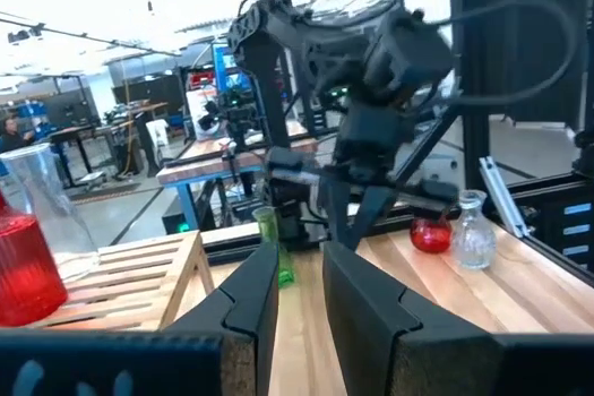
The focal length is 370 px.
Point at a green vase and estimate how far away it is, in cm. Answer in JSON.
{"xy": [263, 214], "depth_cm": 64.1}
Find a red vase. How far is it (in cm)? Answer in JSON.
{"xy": [6, 247], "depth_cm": 30.8}
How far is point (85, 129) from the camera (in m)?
5.10
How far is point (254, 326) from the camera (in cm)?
5.9
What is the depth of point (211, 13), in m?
5.02
